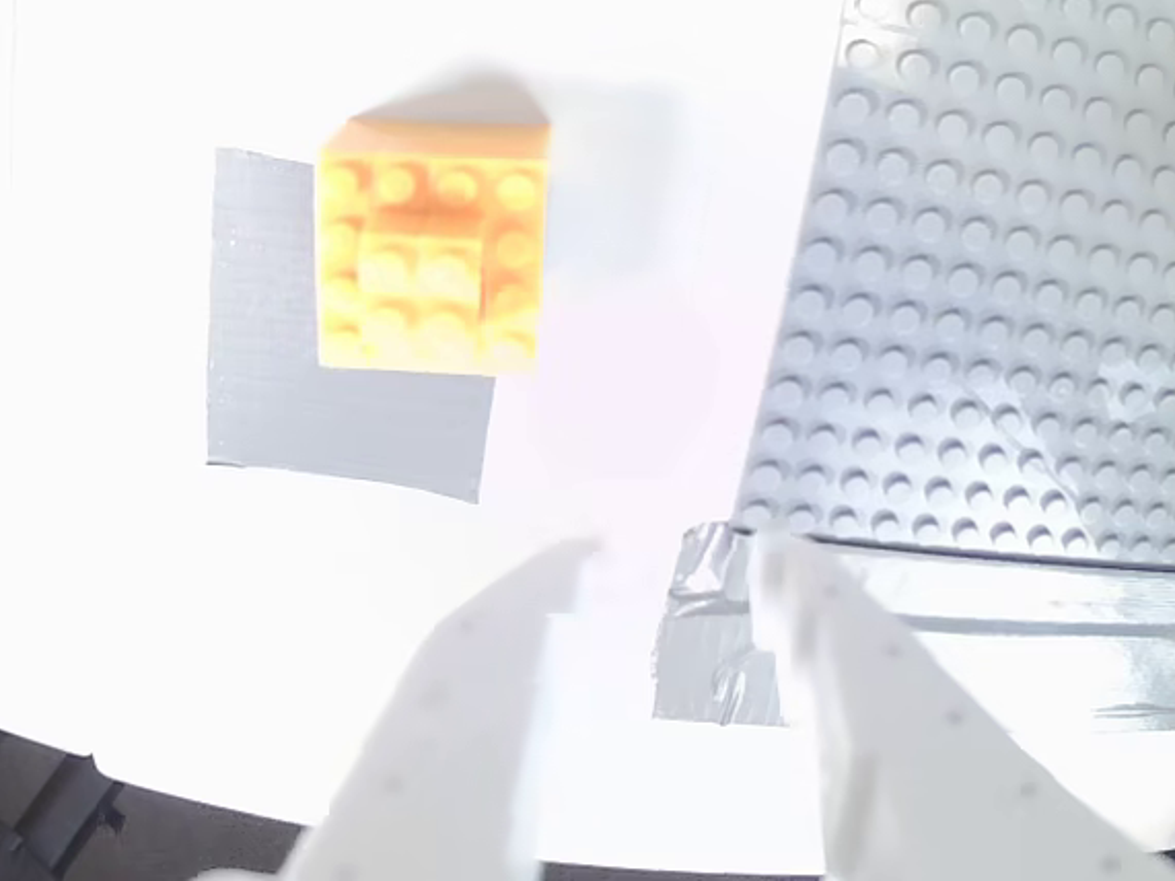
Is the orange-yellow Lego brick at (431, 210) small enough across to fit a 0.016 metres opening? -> no
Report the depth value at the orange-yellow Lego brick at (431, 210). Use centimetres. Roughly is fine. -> about 15 centimetres
